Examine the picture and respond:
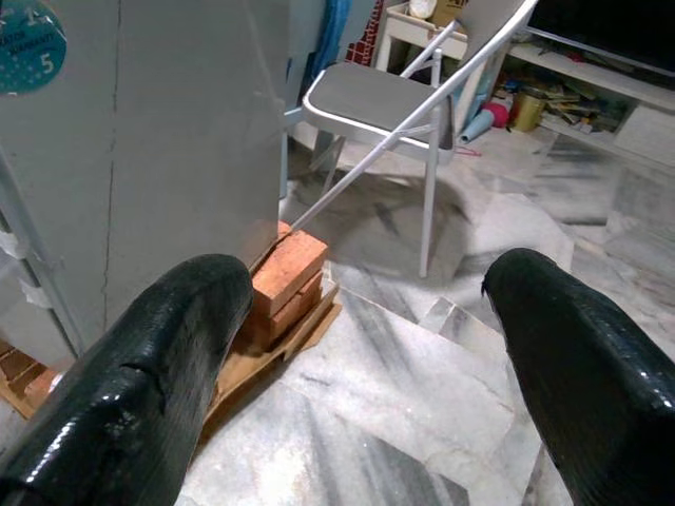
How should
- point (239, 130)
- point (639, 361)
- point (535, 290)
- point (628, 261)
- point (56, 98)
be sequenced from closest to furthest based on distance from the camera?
point (639, 361) → point (535, 290) → point (56, 98) → point (239, 130) → point (628, 261)

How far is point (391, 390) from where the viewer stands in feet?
3.048

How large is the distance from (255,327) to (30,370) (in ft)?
1.286

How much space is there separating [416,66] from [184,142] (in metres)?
0.888

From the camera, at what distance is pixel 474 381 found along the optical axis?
3.192ft

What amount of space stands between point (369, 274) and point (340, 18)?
2.167 ft

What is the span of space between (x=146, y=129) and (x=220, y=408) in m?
0.597

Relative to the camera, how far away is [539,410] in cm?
8.1

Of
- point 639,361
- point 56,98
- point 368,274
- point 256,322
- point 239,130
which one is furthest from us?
point 368,274

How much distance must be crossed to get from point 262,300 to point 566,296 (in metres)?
0.797

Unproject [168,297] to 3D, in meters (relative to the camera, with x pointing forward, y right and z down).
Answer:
(0.071, -0.028, 0.008)

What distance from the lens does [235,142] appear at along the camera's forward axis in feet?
2.036

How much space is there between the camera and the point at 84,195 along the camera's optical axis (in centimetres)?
40.9

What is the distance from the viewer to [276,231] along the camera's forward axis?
34.69 inches

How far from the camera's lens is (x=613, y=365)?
0.062m

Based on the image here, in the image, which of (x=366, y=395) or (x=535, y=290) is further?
(x=366, y=395)

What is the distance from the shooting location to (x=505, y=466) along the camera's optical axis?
2.788 ft

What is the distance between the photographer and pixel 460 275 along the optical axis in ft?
3.979

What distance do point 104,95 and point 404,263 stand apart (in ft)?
3.088

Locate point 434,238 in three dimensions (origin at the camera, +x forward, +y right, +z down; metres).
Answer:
(1.315, 0.300, -0.030)

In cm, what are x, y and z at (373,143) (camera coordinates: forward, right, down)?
(98.1, 8.6, -24.0)

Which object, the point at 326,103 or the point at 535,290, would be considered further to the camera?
the point at 326,103

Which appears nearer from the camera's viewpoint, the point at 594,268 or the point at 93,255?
the point at 93,255
